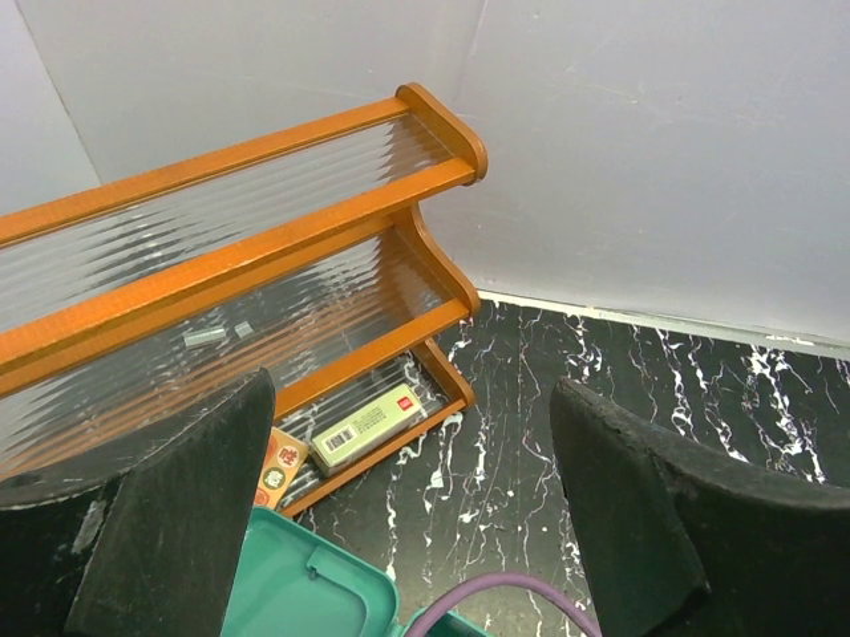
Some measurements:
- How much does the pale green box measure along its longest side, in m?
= 0.118
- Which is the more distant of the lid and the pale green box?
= pale green box
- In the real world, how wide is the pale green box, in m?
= 0.038
